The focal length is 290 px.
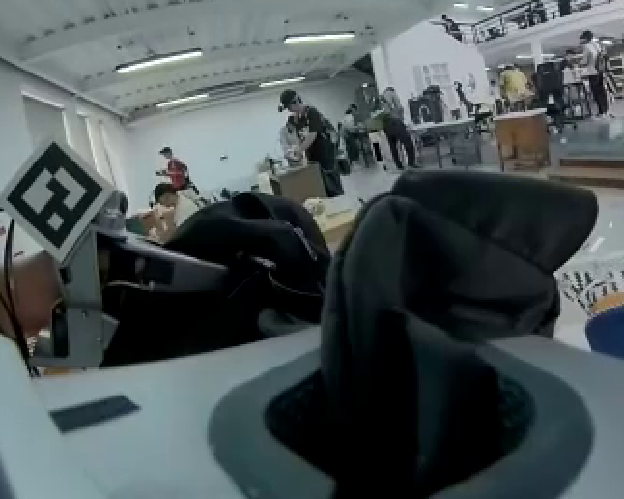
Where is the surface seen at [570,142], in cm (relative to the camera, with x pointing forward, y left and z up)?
(259.3, -328.6, 124.7)

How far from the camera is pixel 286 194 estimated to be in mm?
3064

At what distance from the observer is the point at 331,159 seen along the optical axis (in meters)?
3.13

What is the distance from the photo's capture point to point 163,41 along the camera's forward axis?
335.4 cm

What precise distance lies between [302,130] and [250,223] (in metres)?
3.09

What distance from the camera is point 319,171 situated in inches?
121.03

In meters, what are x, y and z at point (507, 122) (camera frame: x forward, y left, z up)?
(2.778, -2.341, 1.490)

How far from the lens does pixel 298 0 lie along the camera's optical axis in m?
2.80

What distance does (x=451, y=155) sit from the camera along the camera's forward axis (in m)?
4.37

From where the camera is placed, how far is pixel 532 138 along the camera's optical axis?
2.59 meters

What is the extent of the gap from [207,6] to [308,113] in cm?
168.9

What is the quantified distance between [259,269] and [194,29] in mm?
4376

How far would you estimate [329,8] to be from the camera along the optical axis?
2978 millimetres

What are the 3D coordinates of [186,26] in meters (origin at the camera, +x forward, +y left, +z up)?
(3.094, 1.799, 2.619)

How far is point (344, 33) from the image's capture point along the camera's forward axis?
367.4cm
